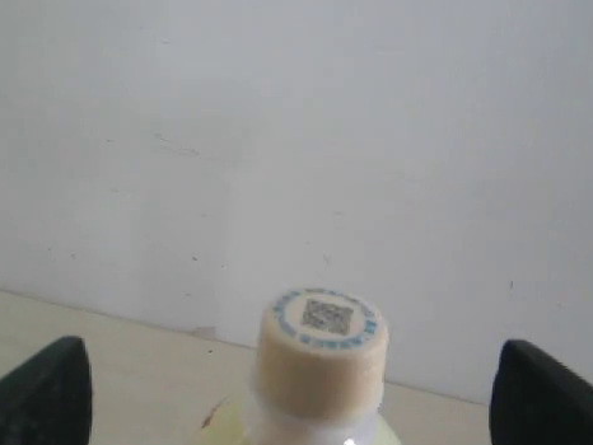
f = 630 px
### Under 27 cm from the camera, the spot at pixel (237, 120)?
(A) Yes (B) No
B

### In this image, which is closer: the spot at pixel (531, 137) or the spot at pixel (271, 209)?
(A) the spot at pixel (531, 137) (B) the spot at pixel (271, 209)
A

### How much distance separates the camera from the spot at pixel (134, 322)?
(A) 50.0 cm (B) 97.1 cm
A

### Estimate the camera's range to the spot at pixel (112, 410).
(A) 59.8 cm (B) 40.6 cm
B

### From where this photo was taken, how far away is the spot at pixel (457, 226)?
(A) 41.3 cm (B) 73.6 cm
A

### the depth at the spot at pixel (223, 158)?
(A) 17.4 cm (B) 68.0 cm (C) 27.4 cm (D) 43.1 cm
D

